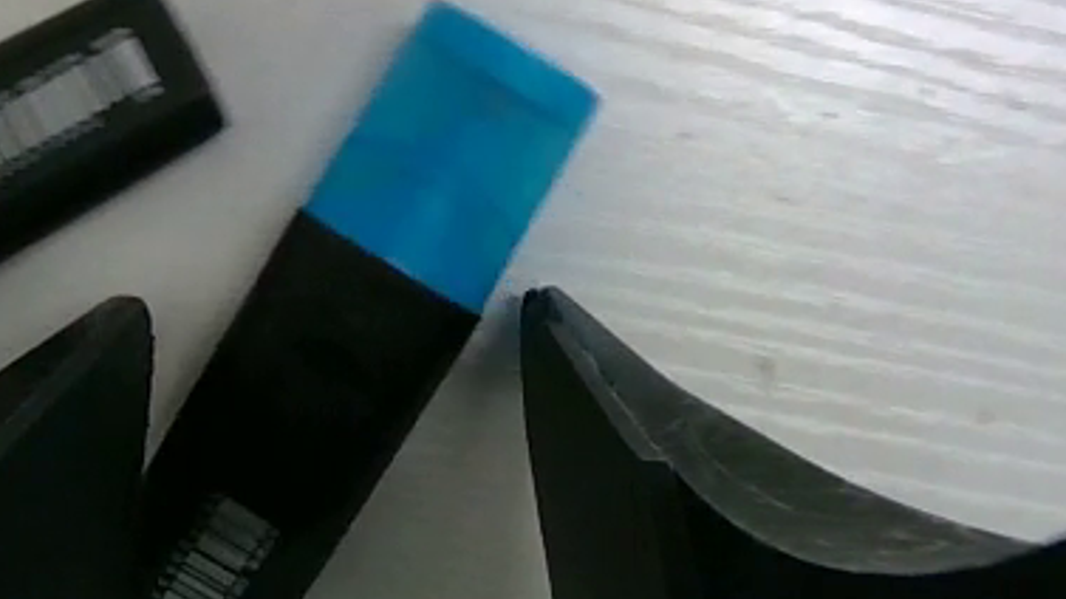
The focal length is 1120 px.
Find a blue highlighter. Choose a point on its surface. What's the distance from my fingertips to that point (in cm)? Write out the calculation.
Where the fingertips would meet: pixel (336, 319), depth ≈ 14.9 cm
Blue highlighter: pixel (366, 300), depth ≈ 14.1 cm
Forward = object depth − fingertip depth = 14.1 − 14.9 = -0.8 cm
Right of the fingertips ≈ 0.4 cm
Down from the fingertips ≈ -0.3 cm
Distance = √(forward² + right² + down²) = √((-0.8)² + 0.4² + (-0.3)²) = 0.9 cm
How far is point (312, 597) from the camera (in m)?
0.15
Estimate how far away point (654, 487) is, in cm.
8.2
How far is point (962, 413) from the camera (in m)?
0.15
